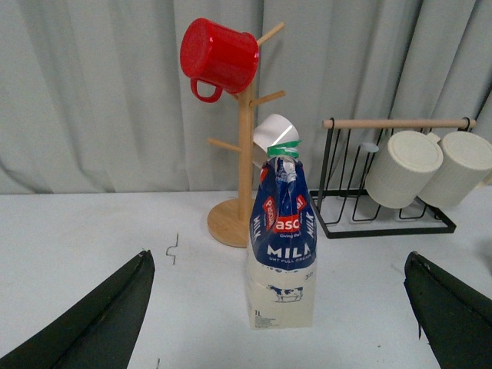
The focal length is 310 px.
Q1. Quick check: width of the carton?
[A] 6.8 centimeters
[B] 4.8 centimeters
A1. A

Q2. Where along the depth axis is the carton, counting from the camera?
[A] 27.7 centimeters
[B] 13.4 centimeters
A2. A

